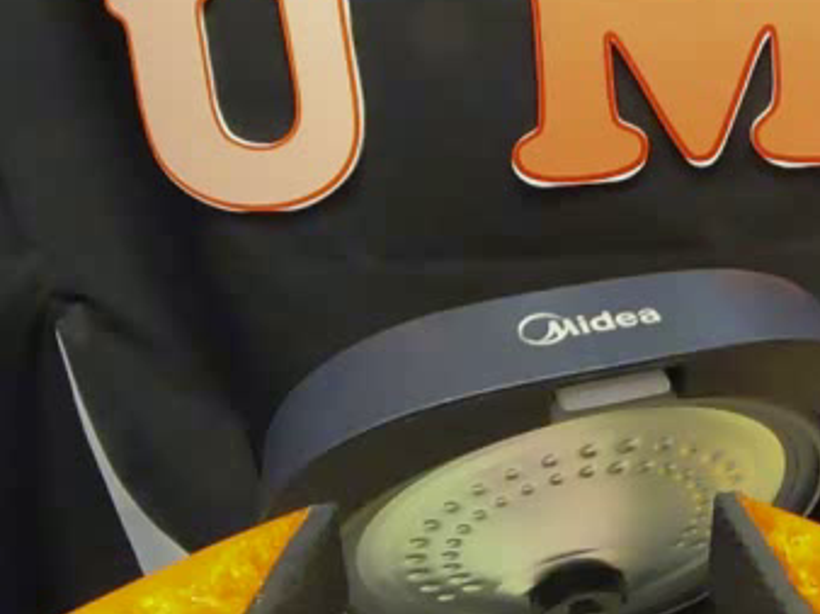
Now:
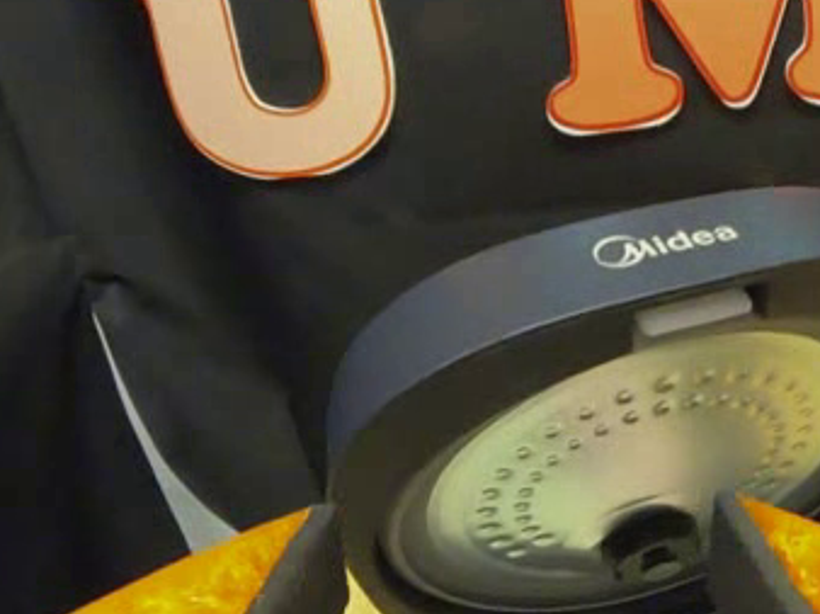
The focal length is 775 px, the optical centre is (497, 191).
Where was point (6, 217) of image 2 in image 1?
out of view
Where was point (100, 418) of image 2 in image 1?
[58, 436]
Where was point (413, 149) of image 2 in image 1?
[379, 189]
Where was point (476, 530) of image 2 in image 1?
[406, 574]
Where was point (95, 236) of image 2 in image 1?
[63, 255]
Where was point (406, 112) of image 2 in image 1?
[373, 154]
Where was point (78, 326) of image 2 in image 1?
[41, 343]
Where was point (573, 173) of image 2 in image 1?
[534, 223]
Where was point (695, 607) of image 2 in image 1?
out of view
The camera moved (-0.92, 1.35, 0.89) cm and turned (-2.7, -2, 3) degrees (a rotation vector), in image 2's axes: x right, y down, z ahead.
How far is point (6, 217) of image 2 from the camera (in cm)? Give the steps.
Match in image 1: out of view, so can't triangulate
Depth by eye ≈ 77.5 cm
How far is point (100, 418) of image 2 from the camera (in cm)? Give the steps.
Match in image 1: (58, 436)
Lens distortion: too large to triangulate
Depth by eye ≈ 86.2 cm
